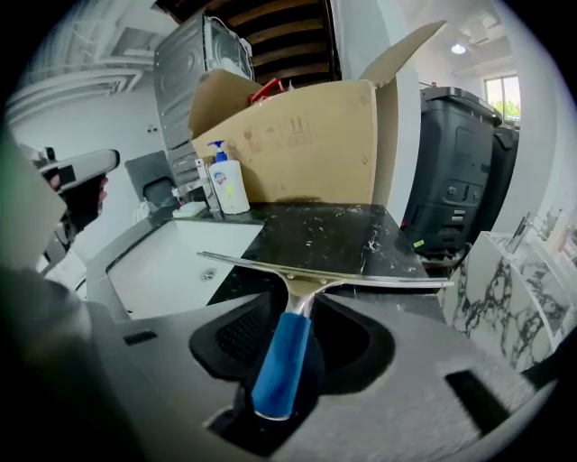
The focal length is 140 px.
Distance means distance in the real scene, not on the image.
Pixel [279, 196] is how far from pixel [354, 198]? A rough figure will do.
Estimated: 209 mm.

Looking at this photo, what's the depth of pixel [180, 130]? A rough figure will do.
566 mm.

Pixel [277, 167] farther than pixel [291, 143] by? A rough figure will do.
50 mm behind.

